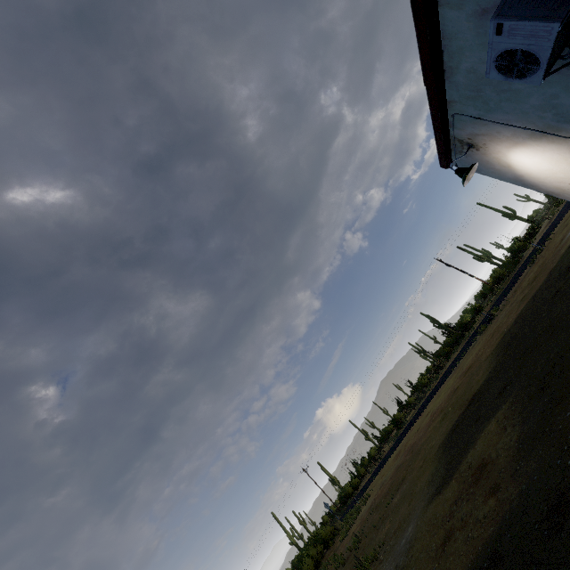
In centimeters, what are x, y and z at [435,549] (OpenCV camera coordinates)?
(377, 659, 712)

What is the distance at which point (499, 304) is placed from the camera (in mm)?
25406

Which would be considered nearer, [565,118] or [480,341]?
[565,118]

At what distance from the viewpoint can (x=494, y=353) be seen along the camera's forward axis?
15141 mm

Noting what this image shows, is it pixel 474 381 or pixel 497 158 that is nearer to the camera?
pixel 497 158

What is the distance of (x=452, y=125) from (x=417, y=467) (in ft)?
54.9

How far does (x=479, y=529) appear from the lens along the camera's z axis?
19.0 feet

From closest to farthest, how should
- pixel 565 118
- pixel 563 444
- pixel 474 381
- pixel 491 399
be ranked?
pixel 565 118, pixel 563 444, pixel 491 399, pixel 474 381

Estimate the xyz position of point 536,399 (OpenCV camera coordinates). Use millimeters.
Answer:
(6190, 2816, 7012)

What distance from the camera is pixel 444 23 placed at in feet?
10.9

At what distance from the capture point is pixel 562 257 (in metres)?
14.6

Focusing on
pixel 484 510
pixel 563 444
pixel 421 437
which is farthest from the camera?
pixel 421 437

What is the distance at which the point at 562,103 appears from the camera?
11.7 feet

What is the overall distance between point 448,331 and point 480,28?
6804 cm

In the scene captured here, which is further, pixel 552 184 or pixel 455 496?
pixel 455 496

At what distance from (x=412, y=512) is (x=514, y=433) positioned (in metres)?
6.42

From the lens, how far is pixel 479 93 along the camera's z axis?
4094mm

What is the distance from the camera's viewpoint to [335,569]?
18609 millimetres

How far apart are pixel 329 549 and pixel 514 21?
1352 inches

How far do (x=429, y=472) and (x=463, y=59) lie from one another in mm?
14454

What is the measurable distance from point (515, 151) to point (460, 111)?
1.27 meters

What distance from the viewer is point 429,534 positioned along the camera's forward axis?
7.93 meters

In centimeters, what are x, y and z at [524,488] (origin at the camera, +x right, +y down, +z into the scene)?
(432, 368, 515)
